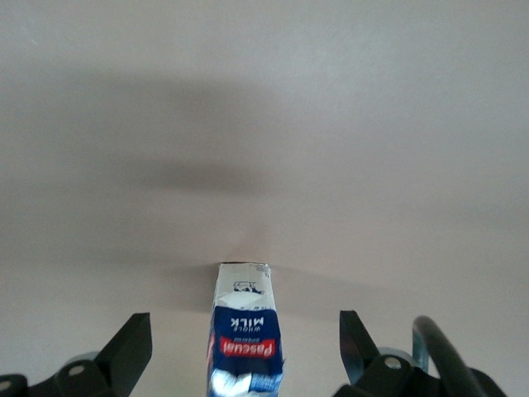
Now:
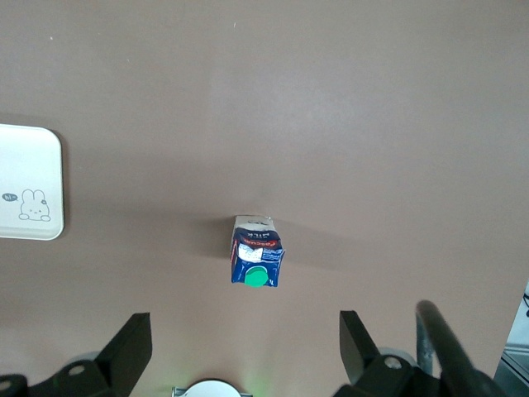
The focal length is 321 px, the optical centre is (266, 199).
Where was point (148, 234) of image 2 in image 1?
[102, 287]
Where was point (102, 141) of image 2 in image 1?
[15, 168]
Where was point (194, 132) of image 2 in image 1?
[151, 151]
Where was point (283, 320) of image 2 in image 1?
[288, 380]
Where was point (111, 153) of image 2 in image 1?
[33, 184]
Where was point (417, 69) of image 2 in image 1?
[505, 38]
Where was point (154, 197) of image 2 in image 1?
[103, 241]
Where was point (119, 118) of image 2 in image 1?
[35, 134]
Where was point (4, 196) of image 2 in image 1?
out of view
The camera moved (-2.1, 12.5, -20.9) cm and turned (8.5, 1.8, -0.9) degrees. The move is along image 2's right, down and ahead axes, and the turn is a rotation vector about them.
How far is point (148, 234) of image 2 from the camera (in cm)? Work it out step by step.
Match in image 1: (102, 287)
Lens distortion: small
Corrected for the turn = (102, 287) rotated by (-8.5, -1.8, 0.9) degrees = (78, 340)
Parallax in y = 340 - 234 = 106 px
Pixels from centre = 340 - 199 = 141 px
Depth = (focal length × move down - pixels from centre × move ahead) / parallax = (321 × 12.5 - 141 × (-20.9)) / 106 = (4012.5 - (-2946.9)) / 106 = 6959.4 / 106 = 65.7 cm
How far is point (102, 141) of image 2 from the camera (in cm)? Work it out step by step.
Match in image 1: (15, 168)
Lens distortion: small
Corrected for the turn = (15, 168) rotated by (-8.5, -1.8, 0.9) degrees = (0, 211)
Parallax in x = 0 - 102 = -102 px
Pixels from centre = 0 - 266 = -266 px
Depth = (focal length × move right - pixels from centre × move ahead) / parallax = (321 × (-2.1) - (-266) × (-20.9)) / (-102) = (-674.1 - 5559.4) / (-102) = -6233.5 / (-102) = 61.1 cm
